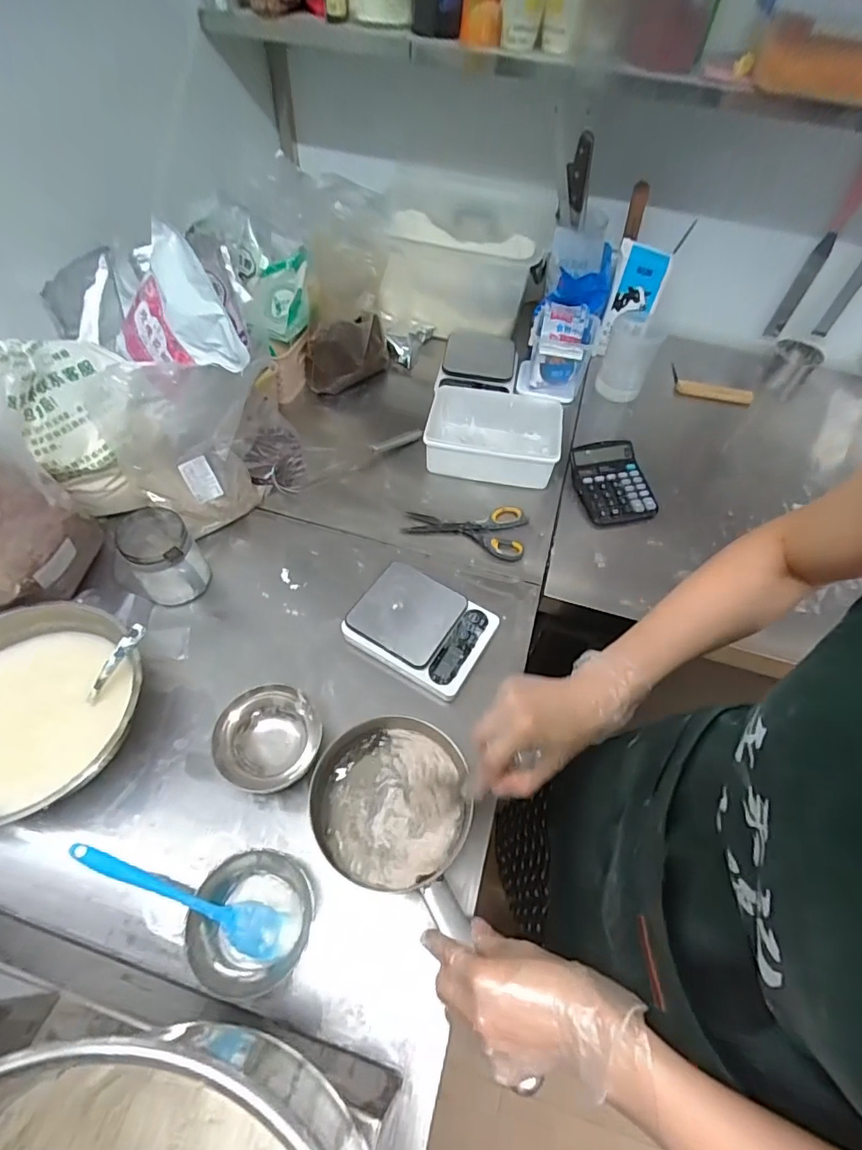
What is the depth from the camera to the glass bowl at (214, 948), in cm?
49.0
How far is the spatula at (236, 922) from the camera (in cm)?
46.7
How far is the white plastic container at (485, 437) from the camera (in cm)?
87.7
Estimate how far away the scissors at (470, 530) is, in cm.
81.1
